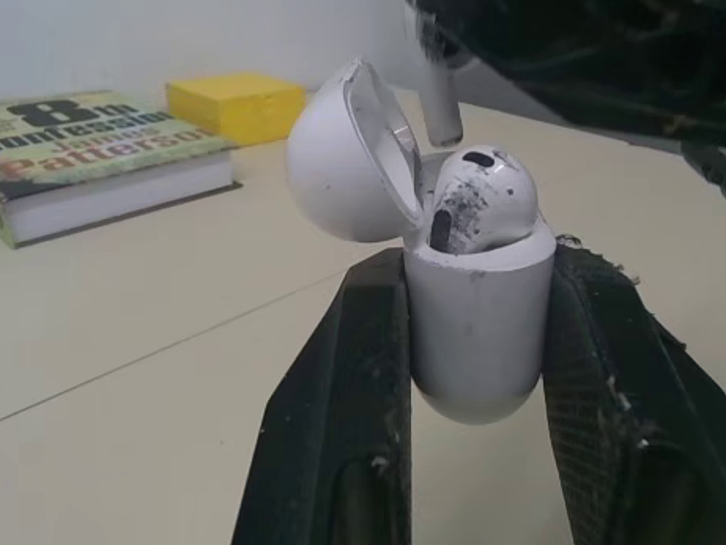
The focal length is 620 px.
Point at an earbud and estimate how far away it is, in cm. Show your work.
Location: (482, 192)
Endpoints: (433, 200), (536, 200)
Apparent span = 536 - 433 = 103 px
True span ≈ 1.3 cm
Distance = focal length · true span / apparent span = 620 · 1.3 / 103 = 7.8 cm
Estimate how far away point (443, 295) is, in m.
0.074
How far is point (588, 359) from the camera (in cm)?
6.7
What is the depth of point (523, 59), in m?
0.076
